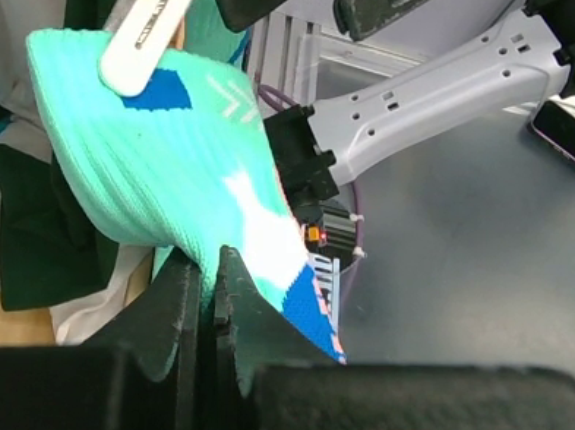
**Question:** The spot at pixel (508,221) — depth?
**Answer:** Approximately 0.712 meters.

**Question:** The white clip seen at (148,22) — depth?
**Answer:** Approximately 0.150 meters.

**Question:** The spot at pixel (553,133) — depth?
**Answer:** Approximately 0.795 meters.

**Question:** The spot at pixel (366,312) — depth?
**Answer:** Approximately 0.592 meters.

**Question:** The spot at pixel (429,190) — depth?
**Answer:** Approximately 0.695 meters.

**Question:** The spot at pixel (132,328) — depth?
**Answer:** Approximately 0.087 meters.

